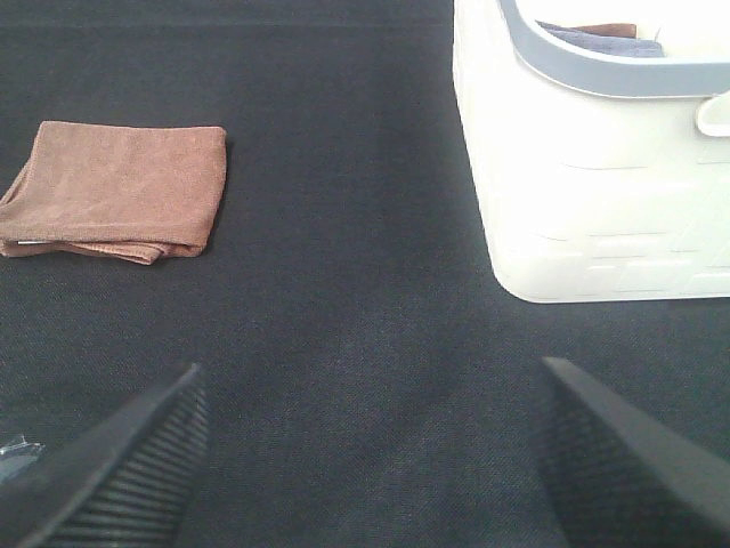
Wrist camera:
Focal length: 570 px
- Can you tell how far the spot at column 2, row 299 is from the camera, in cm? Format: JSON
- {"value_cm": 43.5}
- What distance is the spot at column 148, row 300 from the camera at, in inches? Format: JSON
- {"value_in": 17.0}
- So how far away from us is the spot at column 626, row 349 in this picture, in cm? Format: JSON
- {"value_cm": 39.7}
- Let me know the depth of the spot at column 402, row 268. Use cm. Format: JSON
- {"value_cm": 44.4}
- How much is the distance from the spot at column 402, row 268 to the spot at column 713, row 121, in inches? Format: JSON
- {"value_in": 9.1}
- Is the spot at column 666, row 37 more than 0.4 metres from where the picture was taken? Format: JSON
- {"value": true}
